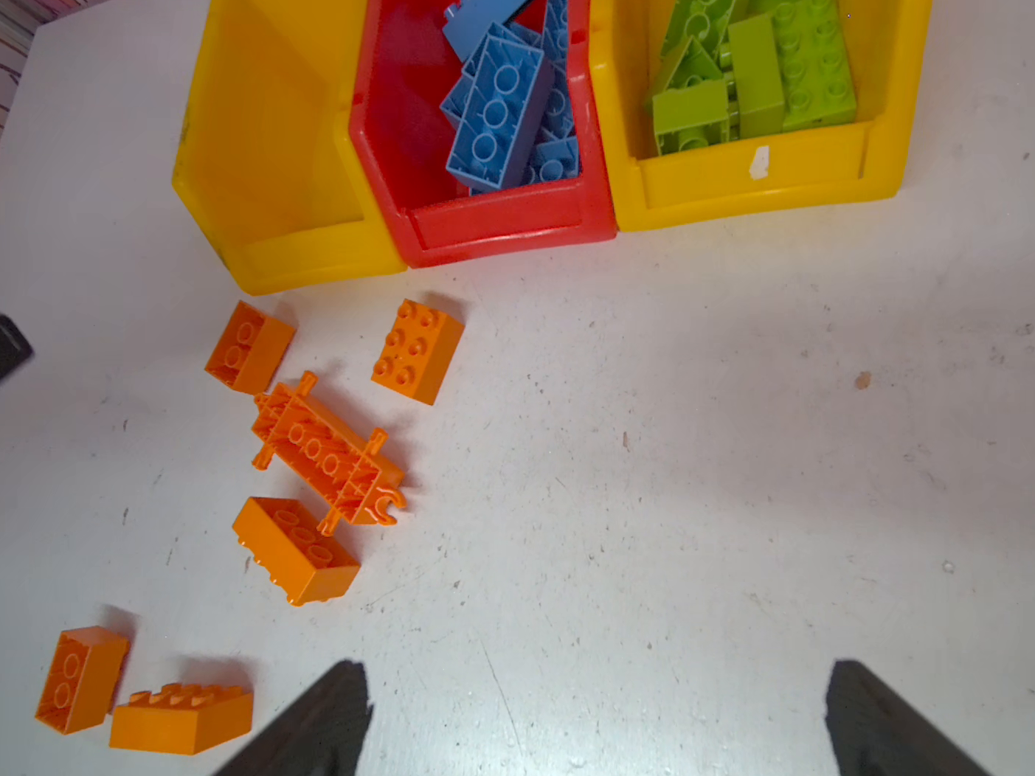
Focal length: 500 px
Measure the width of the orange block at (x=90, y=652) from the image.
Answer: 40 millimeters
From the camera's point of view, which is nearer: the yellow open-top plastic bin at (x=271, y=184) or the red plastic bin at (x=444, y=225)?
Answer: The red plastic bin
